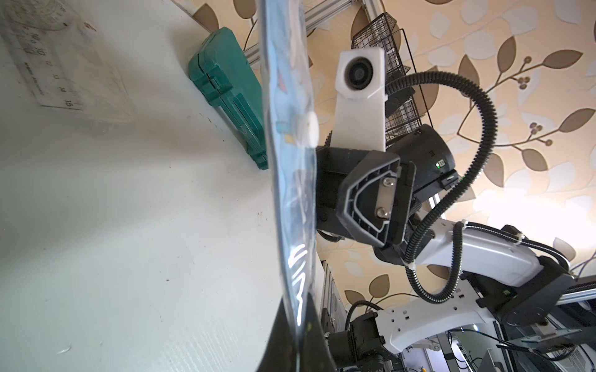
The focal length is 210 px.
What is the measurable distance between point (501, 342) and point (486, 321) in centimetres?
5.2

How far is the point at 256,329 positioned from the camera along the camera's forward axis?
0.965ft

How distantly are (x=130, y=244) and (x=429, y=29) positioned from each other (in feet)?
2.673

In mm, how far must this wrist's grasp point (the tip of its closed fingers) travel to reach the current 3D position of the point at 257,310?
256

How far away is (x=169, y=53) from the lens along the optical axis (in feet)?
1.041

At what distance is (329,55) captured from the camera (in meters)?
0.662

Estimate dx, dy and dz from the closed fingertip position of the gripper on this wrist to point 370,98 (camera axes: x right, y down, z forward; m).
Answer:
(0.067, -0.125, 0.096)

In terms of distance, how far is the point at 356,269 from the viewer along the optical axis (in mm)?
779

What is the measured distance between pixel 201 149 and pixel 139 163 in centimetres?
10.8

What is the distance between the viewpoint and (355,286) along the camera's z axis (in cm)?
79.1

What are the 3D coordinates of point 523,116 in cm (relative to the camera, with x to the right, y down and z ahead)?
(63.7, -18.2, 58.1)

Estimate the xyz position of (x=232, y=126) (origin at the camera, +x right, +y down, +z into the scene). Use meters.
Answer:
(-0.134, -0.115, 0.430)

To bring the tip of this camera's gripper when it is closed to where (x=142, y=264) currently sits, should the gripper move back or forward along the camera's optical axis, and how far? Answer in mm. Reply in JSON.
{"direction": "forward", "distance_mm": 88}

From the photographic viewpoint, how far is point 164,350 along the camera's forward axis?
17.7 centimetres

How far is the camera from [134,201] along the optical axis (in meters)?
0.195

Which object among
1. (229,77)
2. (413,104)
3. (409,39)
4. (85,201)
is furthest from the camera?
(409,39)

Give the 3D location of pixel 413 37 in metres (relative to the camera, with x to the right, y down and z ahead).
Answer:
(0.341, -0.405, 0.605)

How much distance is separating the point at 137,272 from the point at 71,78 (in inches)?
6.61

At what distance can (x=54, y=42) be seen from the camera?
17.7 cm

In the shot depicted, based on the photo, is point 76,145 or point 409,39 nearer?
point 76,145

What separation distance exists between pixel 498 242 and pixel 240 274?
391mm

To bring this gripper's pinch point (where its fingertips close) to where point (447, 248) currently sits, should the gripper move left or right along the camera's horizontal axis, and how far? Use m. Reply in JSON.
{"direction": "right", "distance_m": 0.209}

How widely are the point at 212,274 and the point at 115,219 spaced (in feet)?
0.389

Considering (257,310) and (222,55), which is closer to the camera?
(257,310)

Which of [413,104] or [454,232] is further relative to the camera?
[413,104]

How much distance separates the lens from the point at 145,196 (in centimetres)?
20.7

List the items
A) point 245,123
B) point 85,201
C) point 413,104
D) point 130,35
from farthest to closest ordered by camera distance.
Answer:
point 413,104
point 245,123
point 130,35
point 85,201
